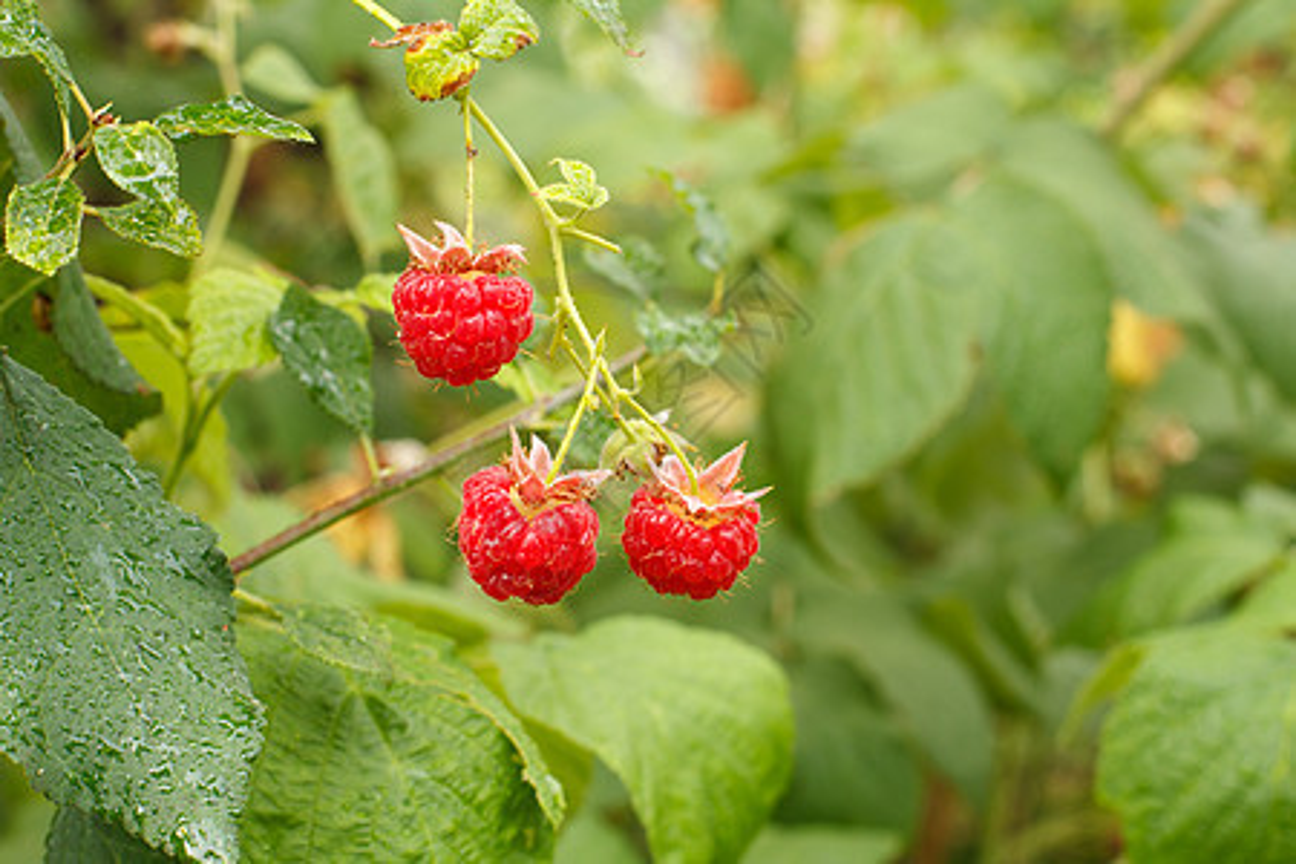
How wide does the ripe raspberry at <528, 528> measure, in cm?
approx. 1.9 centimetres
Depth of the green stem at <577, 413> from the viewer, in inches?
approx. 10.9 inches
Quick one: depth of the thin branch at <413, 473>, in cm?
approx. 30.9 centimetres
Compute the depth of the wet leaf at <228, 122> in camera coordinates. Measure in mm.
approx. 261 millimetres
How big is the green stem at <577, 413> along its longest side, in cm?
approx. 2.1 centimetres
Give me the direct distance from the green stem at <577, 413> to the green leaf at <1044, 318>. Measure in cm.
approx. 27.3 centimetres
